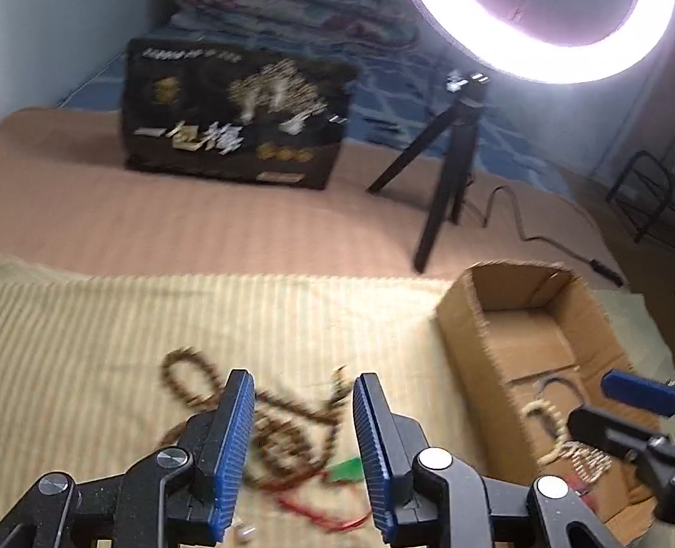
### For this image, determine the depth of pixel (378, 300). (Unit: centimeters) Tell me briefly.
Looks like 35.0cm.

### From this vantage point, how far off is pixel (30, 184)? (Unit: centimeters) Answer in a sentence.
I'd say 32.6cm.

### Give me the depth of pixel (391, 378). (Unit: centimeters) Tell me briefly.
Around 29.9cm.

### Okay, pixel (208, 479) versus pixel (169, 352): which one's closer to the camera? Tell me briefly.
Pixel (208, 479), by the look of it.

### Is pixel (332, 541) more remote from the camera than pixel (51, 53)? True or false?
False.

### How far is pixel (51, 53) to pixel (30, 184)? (Unit: centimeters) Answer in a sentence.
That's roughly 30.2cm.

### How far are pixel (208, 479) and pixel (332, 541) from each other? (Unit: centimeters) Answer in a sentence.
That's roughly 18.5cm.

